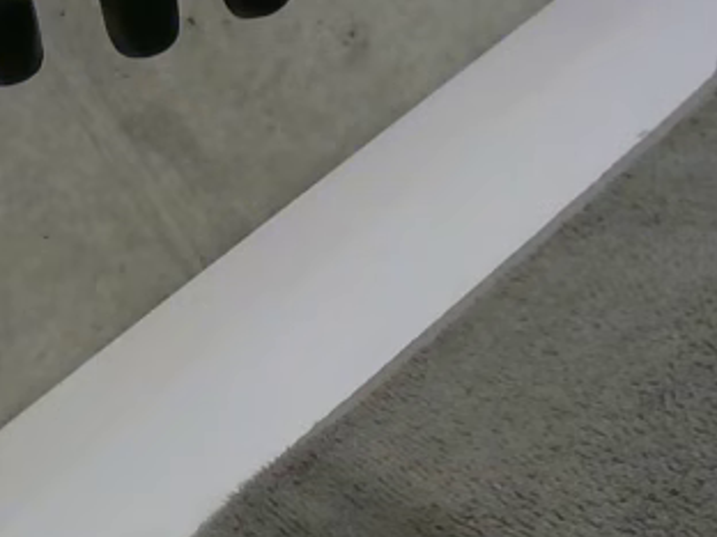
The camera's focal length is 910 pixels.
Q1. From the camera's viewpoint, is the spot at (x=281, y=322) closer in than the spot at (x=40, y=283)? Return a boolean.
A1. True

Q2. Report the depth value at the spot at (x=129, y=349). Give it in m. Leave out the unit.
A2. 0.597

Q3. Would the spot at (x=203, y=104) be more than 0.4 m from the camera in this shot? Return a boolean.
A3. True

